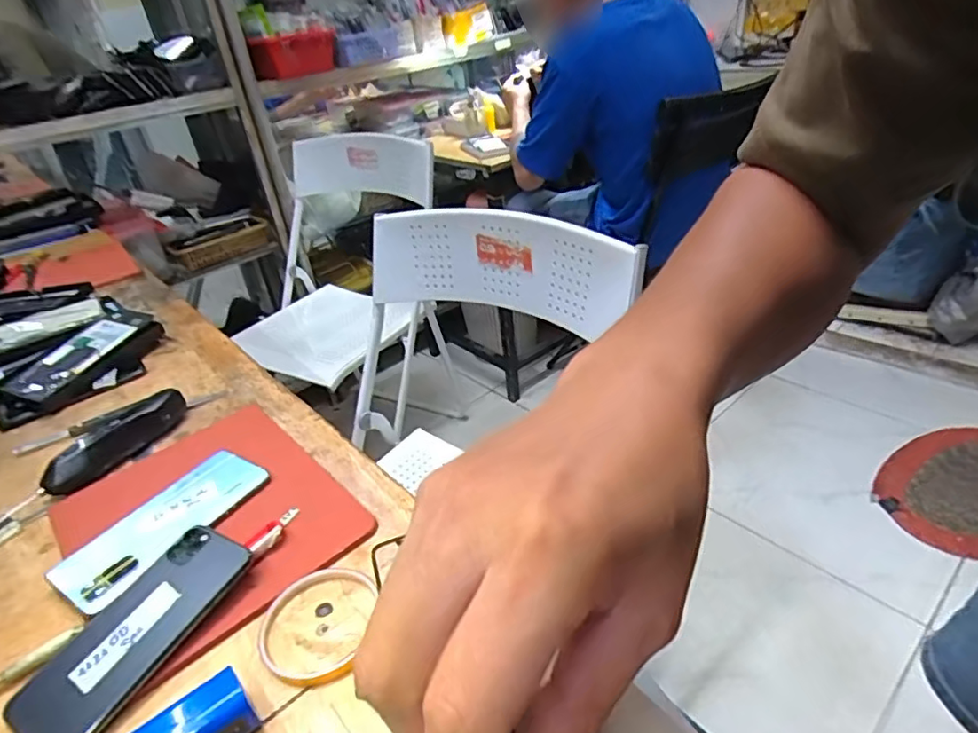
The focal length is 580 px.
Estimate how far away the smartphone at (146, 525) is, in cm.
48.5
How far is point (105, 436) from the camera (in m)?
0.563
